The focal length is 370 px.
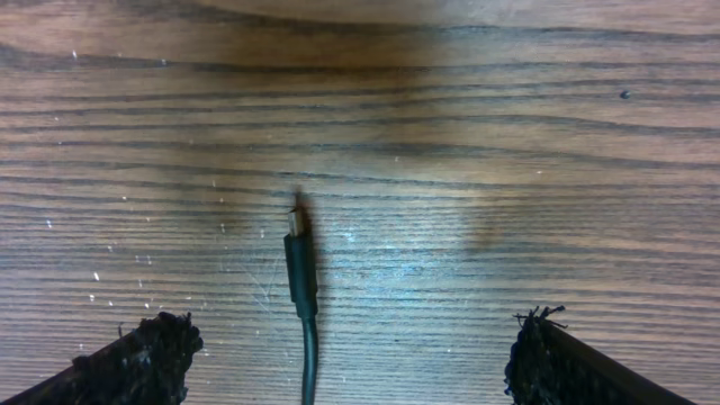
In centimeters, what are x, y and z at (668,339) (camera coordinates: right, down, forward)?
(11.1, 4.9, 12.8)

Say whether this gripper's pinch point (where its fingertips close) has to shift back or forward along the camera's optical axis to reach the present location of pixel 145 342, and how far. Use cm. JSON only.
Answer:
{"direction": "back", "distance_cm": 2.1}

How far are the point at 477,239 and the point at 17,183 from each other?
14.6 cm

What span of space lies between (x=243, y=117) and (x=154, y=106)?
1.00 inches

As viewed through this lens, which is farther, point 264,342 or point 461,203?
point 264,342

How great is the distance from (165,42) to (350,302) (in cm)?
9.6

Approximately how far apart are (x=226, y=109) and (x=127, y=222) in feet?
0.174

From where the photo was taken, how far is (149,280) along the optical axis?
128 millimetres

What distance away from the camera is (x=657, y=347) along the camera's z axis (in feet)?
0.427

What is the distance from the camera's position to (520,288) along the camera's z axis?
12.2cm

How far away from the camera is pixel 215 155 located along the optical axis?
10.7 cm

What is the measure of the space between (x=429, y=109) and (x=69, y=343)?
162mm

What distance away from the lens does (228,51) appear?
95 millimetres

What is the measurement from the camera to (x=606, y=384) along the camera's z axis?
0.063 metres

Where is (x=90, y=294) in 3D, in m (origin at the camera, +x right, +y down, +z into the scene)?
(-0.097, 0.034, 0.132)

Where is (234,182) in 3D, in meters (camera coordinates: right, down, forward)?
(-0.037, -0.005, 0.111)

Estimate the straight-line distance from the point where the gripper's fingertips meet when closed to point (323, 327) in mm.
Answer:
42

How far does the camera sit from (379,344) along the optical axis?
13.5 cm

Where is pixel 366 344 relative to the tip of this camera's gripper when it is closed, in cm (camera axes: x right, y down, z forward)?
(0.4, 1.9, 4.1)

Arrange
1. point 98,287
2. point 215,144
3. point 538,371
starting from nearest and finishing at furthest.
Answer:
point 538,371 < point 215,144 < point 98,287

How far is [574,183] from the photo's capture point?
0.106m

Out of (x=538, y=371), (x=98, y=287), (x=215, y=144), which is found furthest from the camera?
(x=98, y=287)

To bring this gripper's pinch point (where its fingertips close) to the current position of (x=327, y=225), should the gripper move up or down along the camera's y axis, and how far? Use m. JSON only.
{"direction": "up", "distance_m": 0.027}

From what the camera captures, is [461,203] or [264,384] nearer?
[461,203]

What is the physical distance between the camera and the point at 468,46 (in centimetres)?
9.2

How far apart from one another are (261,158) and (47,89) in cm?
6.2

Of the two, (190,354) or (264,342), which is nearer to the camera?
(190,354)
